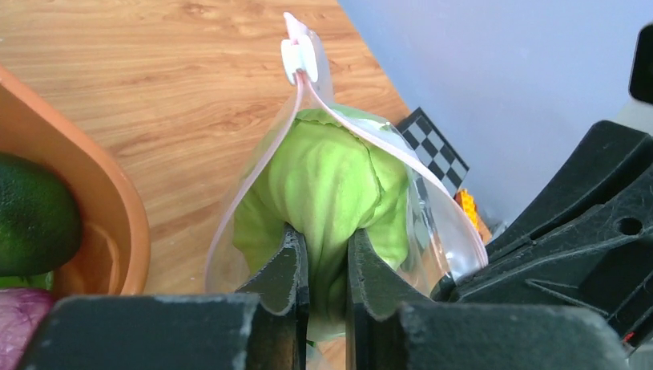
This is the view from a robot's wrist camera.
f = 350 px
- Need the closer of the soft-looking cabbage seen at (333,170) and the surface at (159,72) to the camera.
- The soft-looking cabbage seen at (333,170).
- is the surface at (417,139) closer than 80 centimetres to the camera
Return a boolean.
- True
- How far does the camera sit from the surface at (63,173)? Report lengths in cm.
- 19.3 centimetres.
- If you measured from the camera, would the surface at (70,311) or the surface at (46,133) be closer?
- The surface at (70,311).
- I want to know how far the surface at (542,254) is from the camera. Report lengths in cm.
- 13.7 centimetres.
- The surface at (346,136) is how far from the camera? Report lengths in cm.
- 12.4 centimetres.
